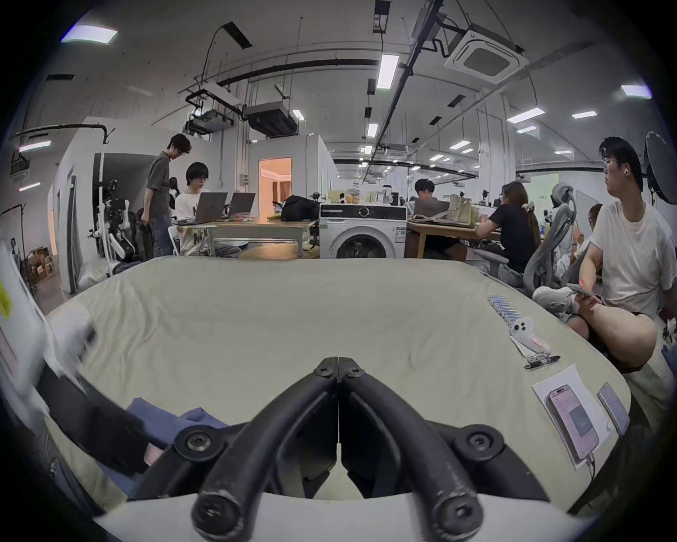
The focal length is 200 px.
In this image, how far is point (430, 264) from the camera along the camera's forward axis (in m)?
0.979

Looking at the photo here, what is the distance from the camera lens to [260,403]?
24.3cm

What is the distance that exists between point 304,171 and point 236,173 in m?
2.062

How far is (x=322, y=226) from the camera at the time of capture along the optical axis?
1324mm

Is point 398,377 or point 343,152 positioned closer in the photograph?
point 398,377

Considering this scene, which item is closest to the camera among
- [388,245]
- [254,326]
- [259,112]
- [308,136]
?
[254,326]

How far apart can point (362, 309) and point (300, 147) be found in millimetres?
6365

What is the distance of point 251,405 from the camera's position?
0.777 feet

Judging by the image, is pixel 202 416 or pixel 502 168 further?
pixel 502 168

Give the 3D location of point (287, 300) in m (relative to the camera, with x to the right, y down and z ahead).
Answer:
(-0.148, 0.085, 0.568)

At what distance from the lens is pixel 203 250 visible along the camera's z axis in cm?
152.3

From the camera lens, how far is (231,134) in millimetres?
4591

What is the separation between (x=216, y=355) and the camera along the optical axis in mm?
324

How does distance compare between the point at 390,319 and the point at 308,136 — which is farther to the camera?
the point at 308,136

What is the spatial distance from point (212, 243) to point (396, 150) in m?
7.513

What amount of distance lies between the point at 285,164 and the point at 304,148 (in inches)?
29.86

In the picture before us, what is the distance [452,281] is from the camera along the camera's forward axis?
72.8 cm

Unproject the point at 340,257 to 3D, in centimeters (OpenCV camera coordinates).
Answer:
(1.7, -9.4, 141.4)

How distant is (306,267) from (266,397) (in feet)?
2.208

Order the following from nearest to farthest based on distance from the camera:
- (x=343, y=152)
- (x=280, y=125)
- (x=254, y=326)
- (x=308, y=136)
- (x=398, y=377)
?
(x=398, y=377), (x=254, y=326), (x=280, y=125), (x=308, y=136), (x=343, y=152)

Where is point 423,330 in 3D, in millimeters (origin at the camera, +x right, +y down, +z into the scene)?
(194, 136, 422)

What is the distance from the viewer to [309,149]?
543.9 cm

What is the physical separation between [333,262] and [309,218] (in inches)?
17.95
